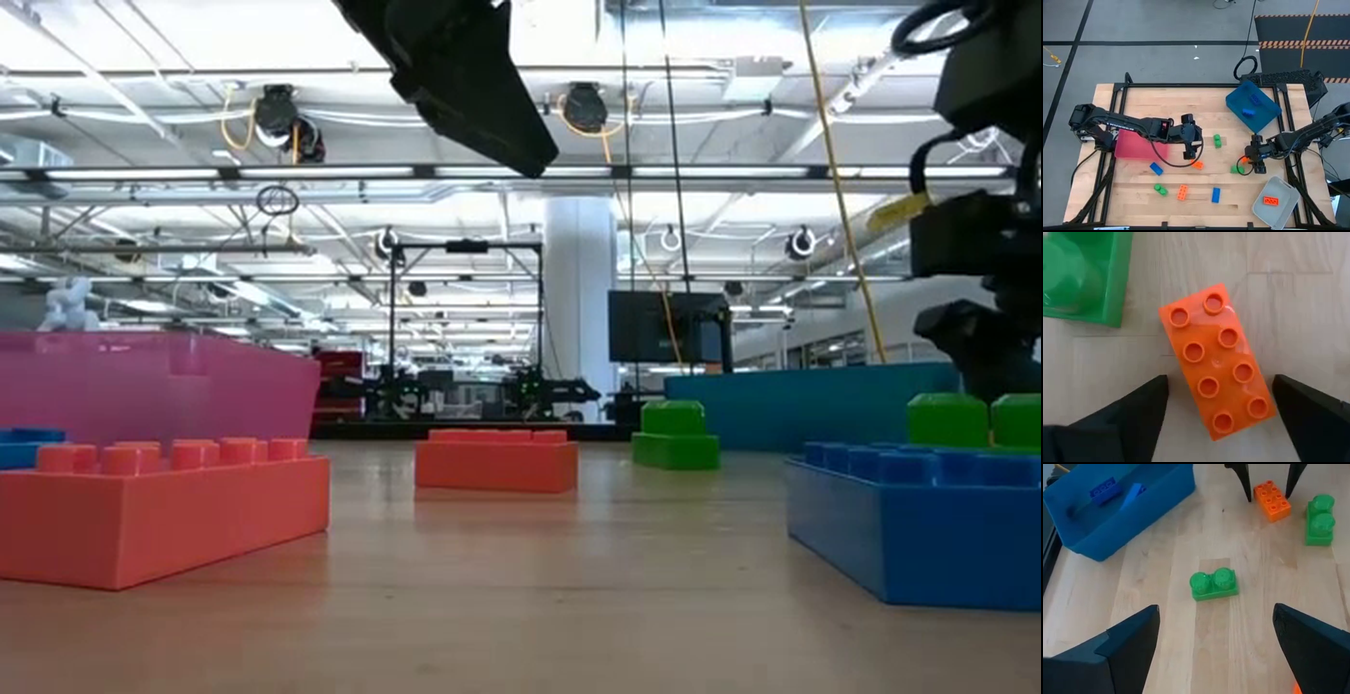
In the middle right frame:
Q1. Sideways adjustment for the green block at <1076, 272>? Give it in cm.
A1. 5.6 centimeters to the left

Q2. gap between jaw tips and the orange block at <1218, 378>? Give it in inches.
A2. 1.0 inches

